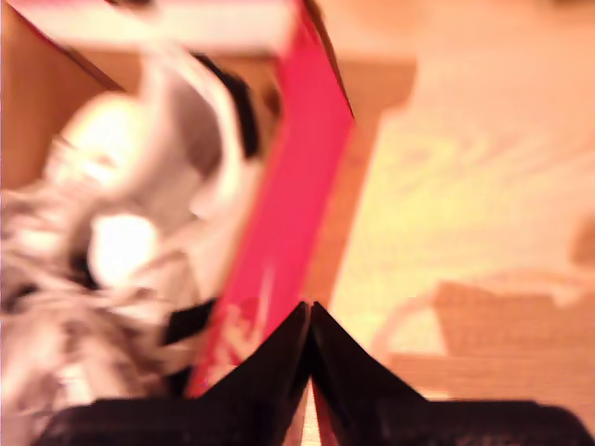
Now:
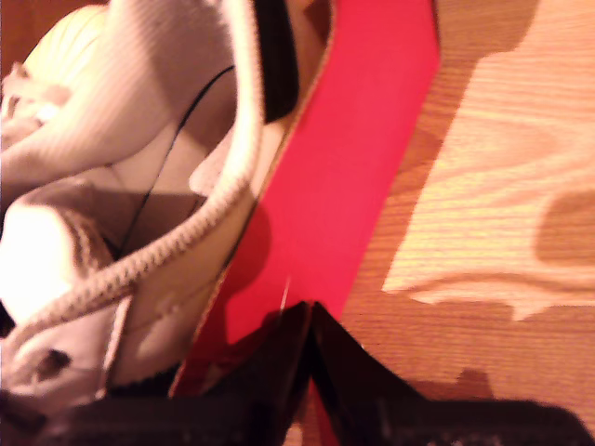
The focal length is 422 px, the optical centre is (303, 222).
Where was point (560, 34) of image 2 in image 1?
[427, 93]
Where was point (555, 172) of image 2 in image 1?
[428, 178]
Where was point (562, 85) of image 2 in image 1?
[430, 124]
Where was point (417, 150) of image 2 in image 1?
[346, 172]
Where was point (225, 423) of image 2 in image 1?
on the gripper
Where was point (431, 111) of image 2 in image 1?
[353, 147]
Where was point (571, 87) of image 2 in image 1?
[435, 126]
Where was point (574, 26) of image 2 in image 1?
[435, 87]
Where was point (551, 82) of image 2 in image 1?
[423, 123]
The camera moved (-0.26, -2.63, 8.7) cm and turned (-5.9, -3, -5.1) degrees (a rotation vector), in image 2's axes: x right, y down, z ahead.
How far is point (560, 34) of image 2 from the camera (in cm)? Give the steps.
In image 1: (427, 93)
Lens distortion: small
With the camera's turn undone = (427, 93) rotated by (5.9, 3, 5.1) degrees = (470, 54)
Disparity in x = 470 - 560 = -90 px
Pixels from centre = 470 - 303 = 167 px
Depth = (focal length × move right - pixels from centre × move ahead) / disparity = (422 × (-0.26) - 167 × 8.7) / (-90) = (-109.72 - 1452.9) / (-90) = -1562.62 / (-90) = 17.4 cm
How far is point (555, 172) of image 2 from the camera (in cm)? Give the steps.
In image 1: (428, 178)
Lens distortion: small
With the camera's turn undone = (428, 178) rotated by (5.9, 3, 5.1) degrees = (460, 145)
Disparity in x = 460 - 555 = -95 px
Pixels from centre = 460 - 303 = 157 px
Depth = (focal length × move right - pixels from centre × move ahead) / disparity = (422 × (-0.26) - 157 × 8.7) / (-95) = (-109.72 - 1365.9) / (-95) = -1475.62 / (-95) = 15.5 cm
